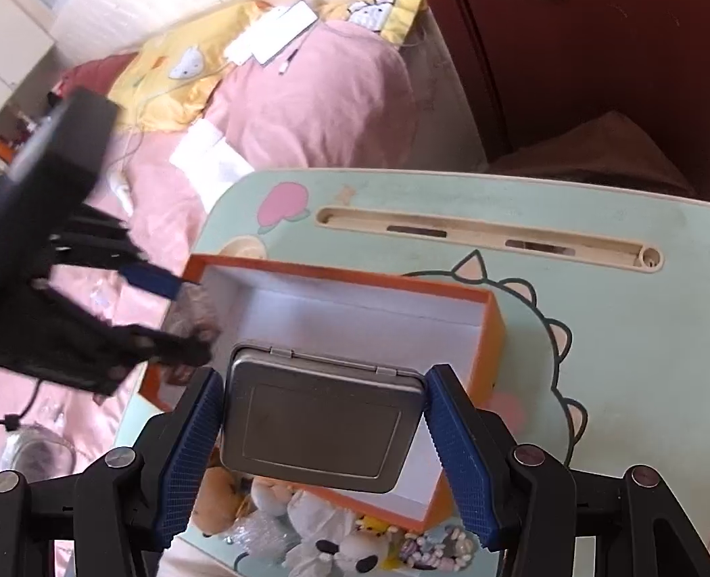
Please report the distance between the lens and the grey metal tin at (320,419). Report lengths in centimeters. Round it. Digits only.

11

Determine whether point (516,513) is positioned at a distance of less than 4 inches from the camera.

Yes

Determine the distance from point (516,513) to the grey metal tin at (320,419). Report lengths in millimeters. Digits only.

57

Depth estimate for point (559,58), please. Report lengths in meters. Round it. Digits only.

0.60

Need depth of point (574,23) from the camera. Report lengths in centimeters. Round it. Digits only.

52

